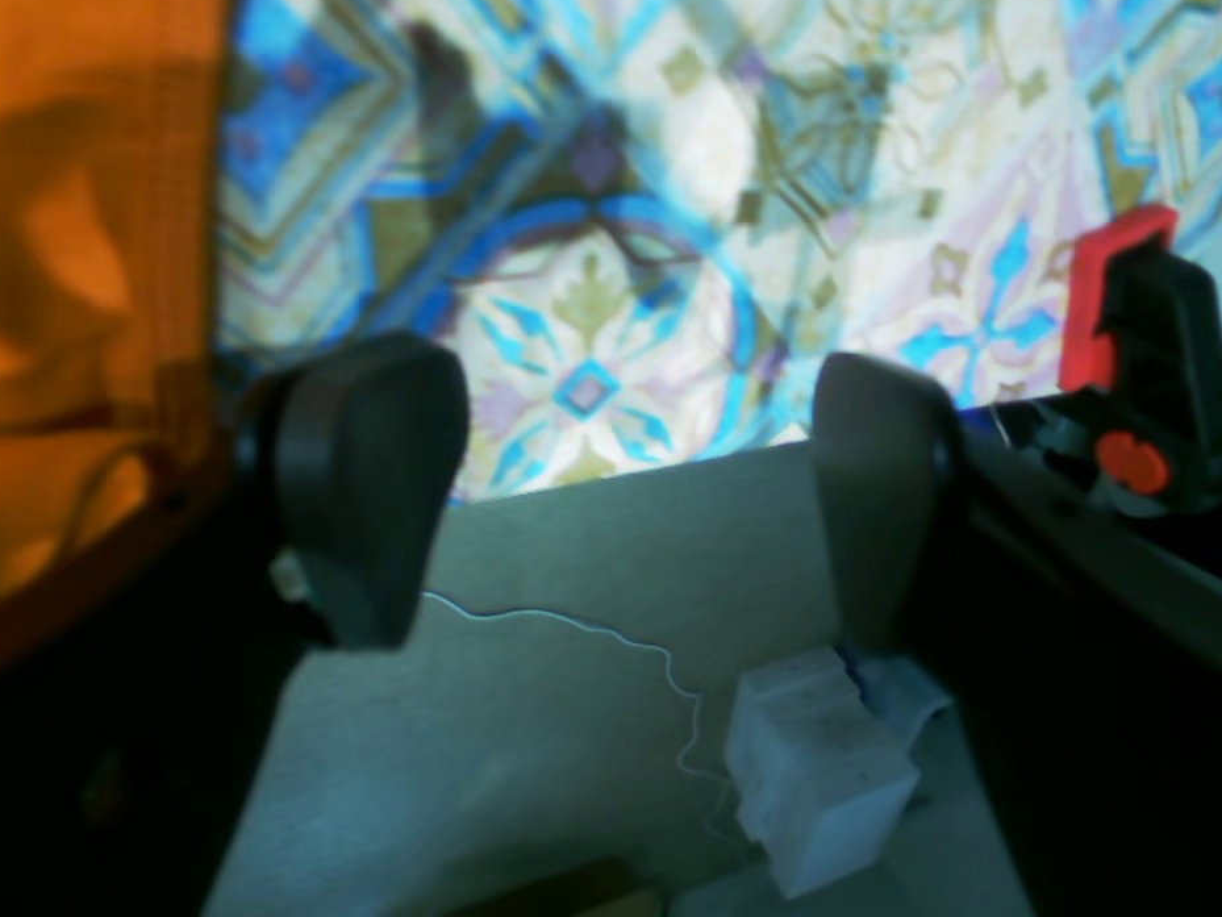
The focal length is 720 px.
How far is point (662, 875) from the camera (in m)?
2.021
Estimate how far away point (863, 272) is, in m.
0.179
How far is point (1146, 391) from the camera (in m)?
0.215
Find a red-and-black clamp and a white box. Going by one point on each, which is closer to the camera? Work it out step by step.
Red-and-black clamp: pixel (1139, 350), depth: about 21.0 cm
White box: pixel (816, 761), depth: about 157.7 cm
Depths: 21.0 < 157.7
Closer to the camera: red-and-black clamp
